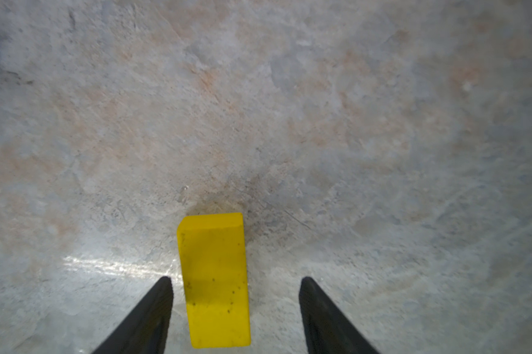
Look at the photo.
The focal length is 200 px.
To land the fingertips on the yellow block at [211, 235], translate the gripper 1.3 centimetres left, 2.3 centimetres up and 0.7 centimetres forward.
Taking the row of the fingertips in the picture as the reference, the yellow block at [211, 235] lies above it.
